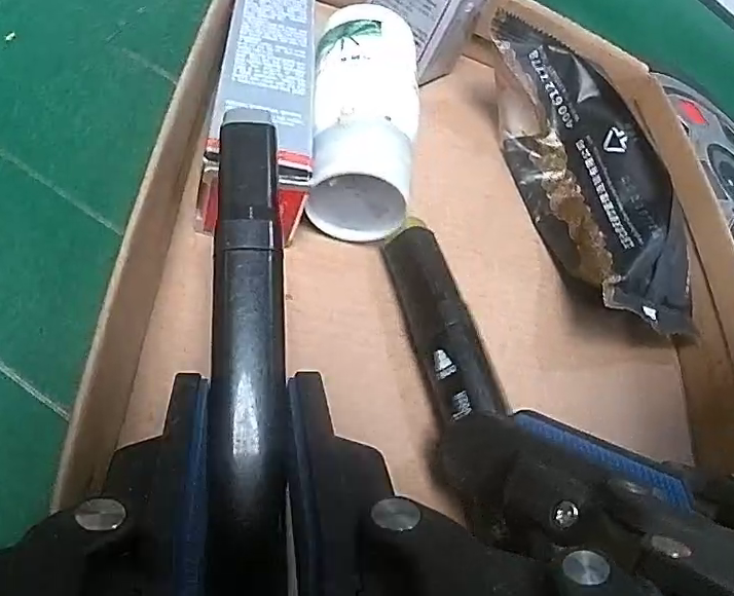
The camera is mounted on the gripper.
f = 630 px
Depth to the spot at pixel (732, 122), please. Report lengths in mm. Approximately 403mm
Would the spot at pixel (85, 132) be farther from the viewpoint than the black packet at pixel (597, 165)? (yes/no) No
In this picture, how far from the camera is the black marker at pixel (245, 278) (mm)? Approximately 122mm
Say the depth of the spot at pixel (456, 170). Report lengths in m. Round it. Approximately 0.22m
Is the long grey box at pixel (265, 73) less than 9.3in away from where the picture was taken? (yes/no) Yes
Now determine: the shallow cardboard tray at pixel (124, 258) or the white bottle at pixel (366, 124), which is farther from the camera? The white bottle
